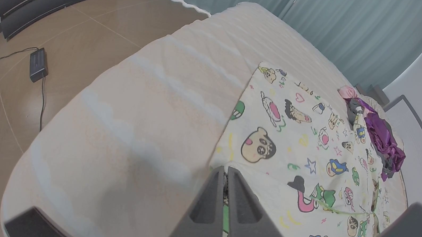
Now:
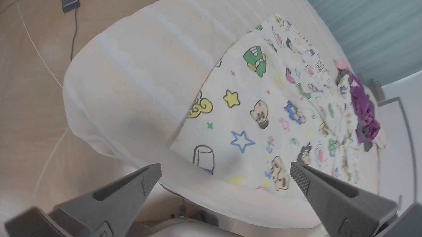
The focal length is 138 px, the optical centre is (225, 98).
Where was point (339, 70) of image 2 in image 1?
[347, 100]
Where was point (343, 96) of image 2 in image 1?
[362, 140]
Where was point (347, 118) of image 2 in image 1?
[371, 165]
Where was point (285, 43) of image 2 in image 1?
[285, 113]
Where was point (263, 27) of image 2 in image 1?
[245, 104]
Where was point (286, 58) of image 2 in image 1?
[291, 148]
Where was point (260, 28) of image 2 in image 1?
[240, 112]
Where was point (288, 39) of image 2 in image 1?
[286, 102]
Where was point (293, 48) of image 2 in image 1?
[297, 116]
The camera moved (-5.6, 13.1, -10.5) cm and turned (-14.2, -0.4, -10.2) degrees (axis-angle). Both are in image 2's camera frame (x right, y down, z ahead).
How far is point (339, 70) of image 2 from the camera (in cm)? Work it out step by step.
Same point in image 1: (347, 100)
Lens distortion: too large to triangulate
Estimated depth ≈ 59.5 cm
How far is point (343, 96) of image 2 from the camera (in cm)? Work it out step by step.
Same point in image 1: (362, 140)
Lens distortion: too large to triangulate
Estimated depth ≈ 43.2 cm
